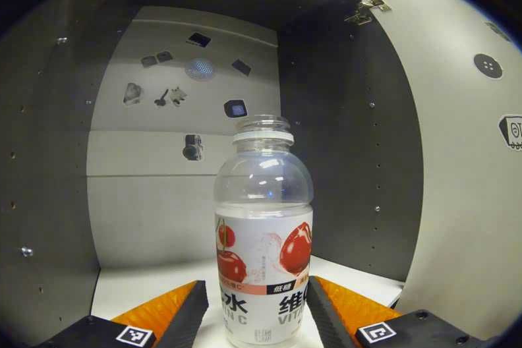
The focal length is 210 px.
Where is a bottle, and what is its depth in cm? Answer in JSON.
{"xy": [264, 184], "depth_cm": 11.2}
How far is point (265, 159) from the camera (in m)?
0.118
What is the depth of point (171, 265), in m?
0.311
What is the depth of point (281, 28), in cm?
39.8
